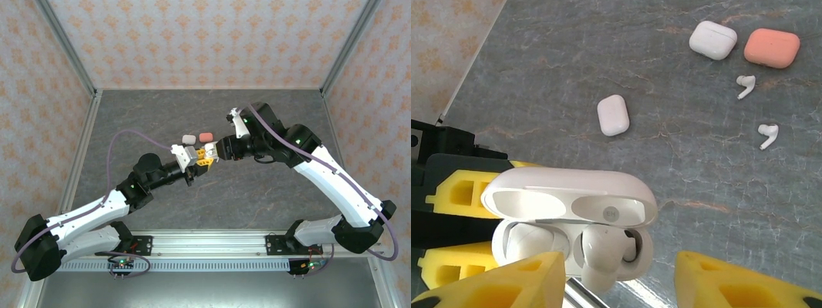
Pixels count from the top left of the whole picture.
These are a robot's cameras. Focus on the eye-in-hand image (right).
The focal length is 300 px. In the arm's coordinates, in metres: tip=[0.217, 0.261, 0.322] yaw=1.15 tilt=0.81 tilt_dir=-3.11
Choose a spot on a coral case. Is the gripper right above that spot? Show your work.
Coral case: pixel (772, 47)
Where the gripper would land: (645, 257)
Offset right in the image ≈ 0.078 m
Offset up in the image ≈ 0.227 m
Image right, in the arm's axes = (cos(yaw), sin(yaw)) = (cos(1.15), sin(1.15)) = (0.408, 0.913)
Image up, in the arm's axes = (-sin(yaw), cos(yaw)) = (-0.913, 0.408)
Move = offset right × image right + offset up × image up = 0.078 × (0.408, 0.913) + 0.227 × (-0.913, 0.408) = (-0.175, 0.164) m
Goal = tip + move = (0.217, 0.261) + (-0.175, 0.164) = (0.042, 0.425) m
Distance to move = √((-0.175)² + 0.164²) = 0.240 m
Lined up (within 0.02 m)? 0.240 ≥ 0.02, so no
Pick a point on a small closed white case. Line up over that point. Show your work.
Small closed white case: pixel (613, 114)
Where the gripper would land: (645, 257)
Offset right in the image ≈ -0.139 m
Offset up in the image ≈ 0.172 m
Image right, in the arm's axes = (cos(yaw), sin(yaw)) = (cos(1.15), sin(1.15)) = (0.408, 0.913)
Image up, in the arm's axes = (-sin(yaw), cos(yaw)) = (-0.913, 0.408)
Move = offset right × image right + offset up × image up = -0.139 × (0.408, 0.913) + 0.172 × (-0.913, 0.408) = (-0.214, -0.057) m
Goal = tip + move = (0.217, 0.261) + (-0.214, -0.057) = (0.003, 0.204) m
Distance to move = √((-0.214)² + (-0.057)²) = 0.221 m
Lined up before the move (within 0.02 m)? 0.221 ≥ 0.02, so no
